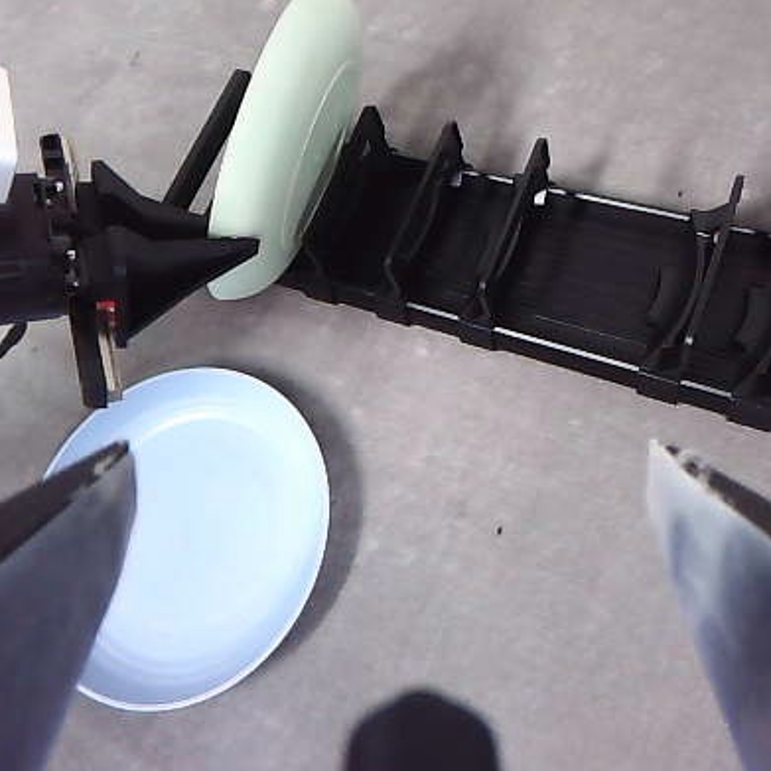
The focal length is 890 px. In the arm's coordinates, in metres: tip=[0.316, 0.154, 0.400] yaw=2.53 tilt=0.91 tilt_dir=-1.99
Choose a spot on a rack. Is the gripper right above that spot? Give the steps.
Rack: pixel (592, 271)
Where the gripper would land: (577, 707)
Gap right in the image ≈ 0.031 m
Gap up in the image ≈ 0.244 m
Image right, in the arm's axes = (cos(yaw), sin(yaw)) = (cos(2.53), sin(2.53)) = (-0.819, 0.574)
Image up, in the arm's axes = (-sin(yaw), cos(yaw)) = (-0.574, -0.819)
Move = gap right × image right + gap up × image up = 0.031 × (-0.819, 0.574) + 0.244 × (-0.574, -0.819) = (-0.165, -0.182) m
Goal = tip + move = (0.316, 0.154) + (-0.165, -0.182) = (0.151, -0.028) m
Distance to move = √((-0.165)² + (-0.182)²) = 0.246 m
Lined up (within 0.02 m)? 0.246 ≥ 0.02, so no
